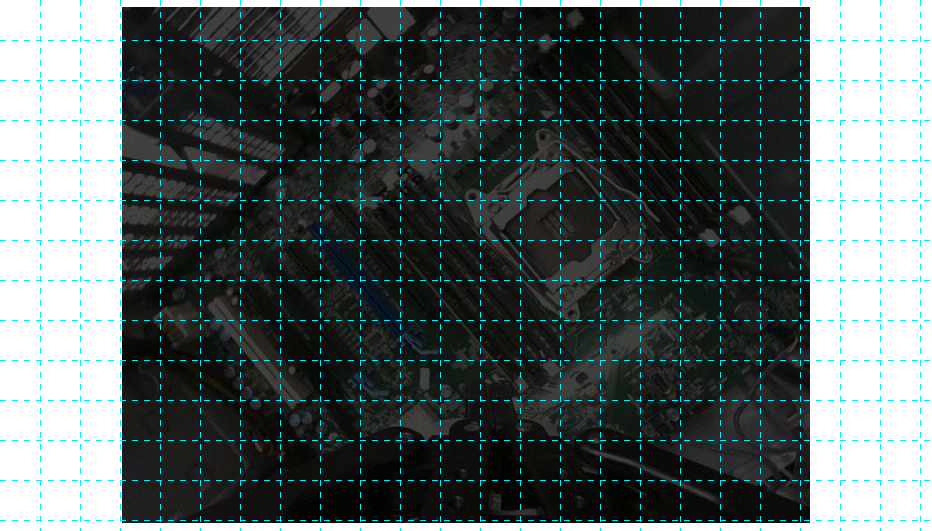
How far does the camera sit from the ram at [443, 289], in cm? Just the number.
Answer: 26.6
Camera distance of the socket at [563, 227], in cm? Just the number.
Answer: 25.8
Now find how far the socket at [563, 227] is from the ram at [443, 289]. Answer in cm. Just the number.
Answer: 8.3
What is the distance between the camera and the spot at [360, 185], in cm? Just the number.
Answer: 27.0
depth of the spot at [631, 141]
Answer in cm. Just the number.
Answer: 25.1
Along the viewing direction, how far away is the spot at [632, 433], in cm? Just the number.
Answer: 26.2
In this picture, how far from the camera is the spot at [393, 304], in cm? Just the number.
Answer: 27.2
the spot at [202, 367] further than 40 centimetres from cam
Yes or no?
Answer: no
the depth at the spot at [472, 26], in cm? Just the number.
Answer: 25.7
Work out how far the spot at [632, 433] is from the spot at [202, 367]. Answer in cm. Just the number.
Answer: 27.6
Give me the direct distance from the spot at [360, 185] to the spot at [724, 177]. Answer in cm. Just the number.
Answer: 22.0
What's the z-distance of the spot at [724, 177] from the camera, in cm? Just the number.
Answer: 24.6
